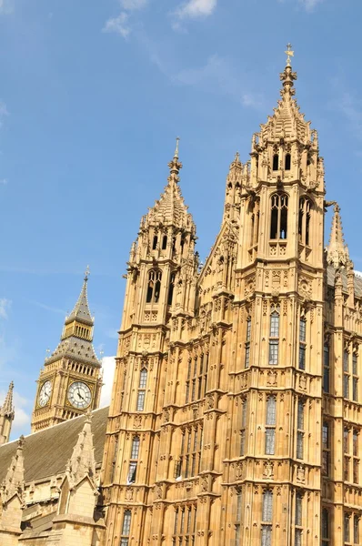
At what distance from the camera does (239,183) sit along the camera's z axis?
187 feet

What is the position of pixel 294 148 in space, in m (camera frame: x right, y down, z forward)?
(6.68, -7.33, 46.06)

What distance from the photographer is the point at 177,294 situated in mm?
51531

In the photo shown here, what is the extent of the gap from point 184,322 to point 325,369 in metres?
10.4

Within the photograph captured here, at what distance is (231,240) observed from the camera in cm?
4788

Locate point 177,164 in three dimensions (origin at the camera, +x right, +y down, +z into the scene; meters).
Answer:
(-0.25, -8.54, 61.34)

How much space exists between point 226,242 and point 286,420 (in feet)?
42.5

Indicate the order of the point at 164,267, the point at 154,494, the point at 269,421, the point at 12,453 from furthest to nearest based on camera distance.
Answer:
the point at 12,453 → the point at 164,267 → the point at 154,494 → the point at 269,421

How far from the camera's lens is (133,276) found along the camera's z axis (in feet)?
182

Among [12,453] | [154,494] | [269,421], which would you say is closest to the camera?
[269,421]

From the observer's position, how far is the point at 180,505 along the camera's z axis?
44031 millimetres

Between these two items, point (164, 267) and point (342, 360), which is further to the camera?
point (164, 267)

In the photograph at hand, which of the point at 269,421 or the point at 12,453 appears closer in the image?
the point at 269,421

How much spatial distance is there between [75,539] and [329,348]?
1848 cm

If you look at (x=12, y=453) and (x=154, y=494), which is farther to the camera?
(x=12, y=453)

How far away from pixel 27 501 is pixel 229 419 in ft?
91.1

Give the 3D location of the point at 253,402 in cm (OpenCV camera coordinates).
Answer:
(366, 655, 3947)

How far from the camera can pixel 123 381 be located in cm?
5241

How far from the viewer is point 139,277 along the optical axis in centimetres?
5469

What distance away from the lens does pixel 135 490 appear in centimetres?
4741

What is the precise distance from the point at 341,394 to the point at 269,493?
26.4 feet

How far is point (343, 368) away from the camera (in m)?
44.2

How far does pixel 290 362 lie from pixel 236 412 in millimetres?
4054
